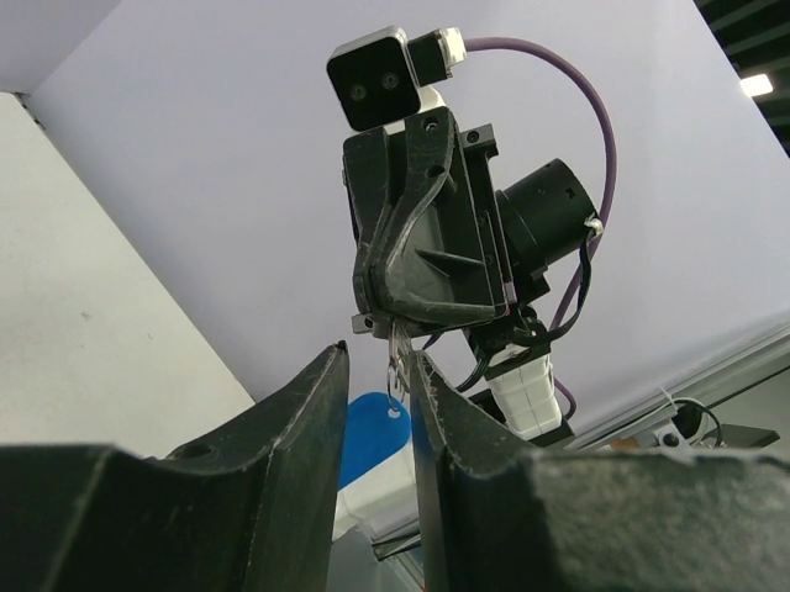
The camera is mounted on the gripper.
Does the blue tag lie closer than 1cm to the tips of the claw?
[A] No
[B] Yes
A
